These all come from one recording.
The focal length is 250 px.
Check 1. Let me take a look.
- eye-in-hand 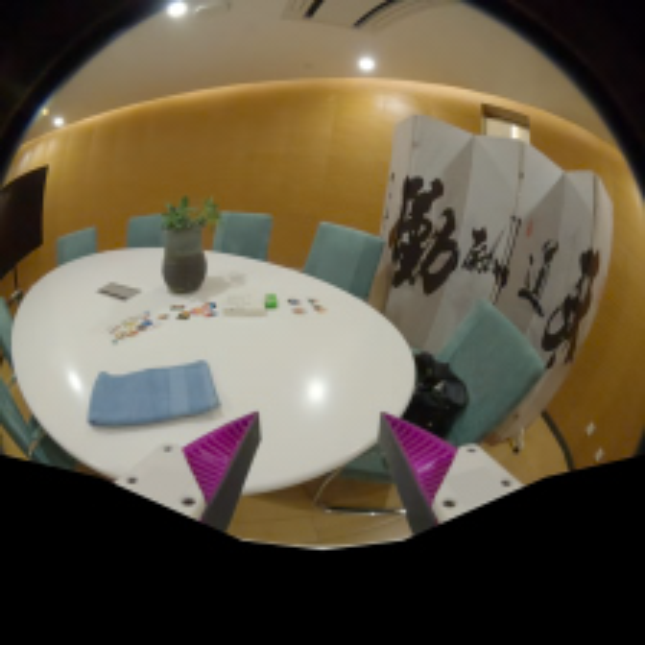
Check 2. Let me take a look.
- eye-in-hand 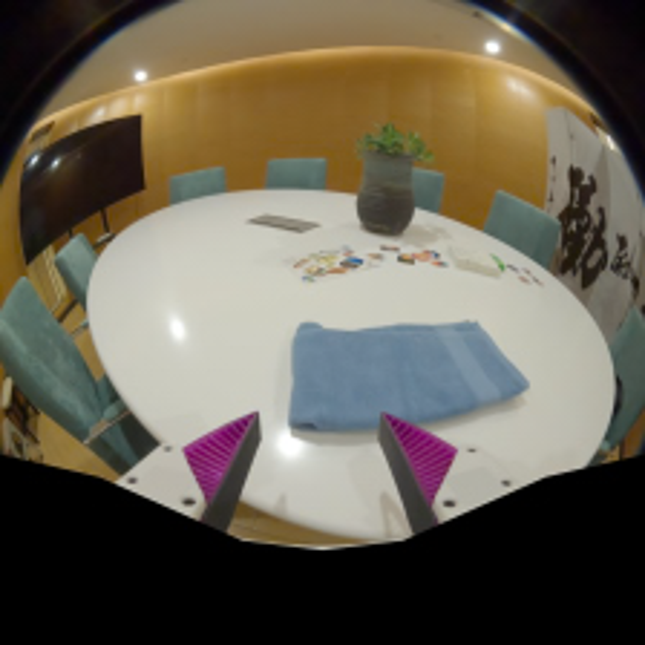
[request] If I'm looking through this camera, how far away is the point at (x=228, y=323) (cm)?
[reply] 42.8 centimeters
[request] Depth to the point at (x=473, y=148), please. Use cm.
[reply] 177.5 centimeters
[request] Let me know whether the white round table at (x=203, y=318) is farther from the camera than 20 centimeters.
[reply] yes
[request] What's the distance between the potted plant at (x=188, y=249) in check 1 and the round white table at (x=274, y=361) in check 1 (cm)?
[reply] 58.9 centimeters
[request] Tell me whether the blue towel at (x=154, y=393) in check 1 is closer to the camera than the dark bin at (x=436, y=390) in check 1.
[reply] yes
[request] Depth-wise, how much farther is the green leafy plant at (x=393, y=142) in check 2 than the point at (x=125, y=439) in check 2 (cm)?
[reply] 13.2 centimeters
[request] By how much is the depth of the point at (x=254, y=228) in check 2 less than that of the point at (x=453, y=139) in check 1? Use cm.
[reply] 24.8 centimeters
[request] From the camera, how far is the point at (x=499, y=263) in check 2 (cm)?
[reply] 63.3 centimeters
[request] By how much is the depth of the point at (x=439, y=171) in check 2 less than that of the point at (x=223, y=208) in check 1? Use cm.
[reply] 60.6 centimeters
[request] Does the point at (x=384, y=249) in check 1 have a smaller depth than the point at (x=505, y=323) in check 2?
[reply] no
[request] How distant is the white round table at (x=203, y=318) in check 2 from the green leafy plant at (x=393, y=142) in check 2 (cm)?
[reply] 68.8 centimeters
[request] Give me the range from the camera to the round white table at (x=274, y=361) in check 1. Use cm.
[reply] 67.7 centimeters
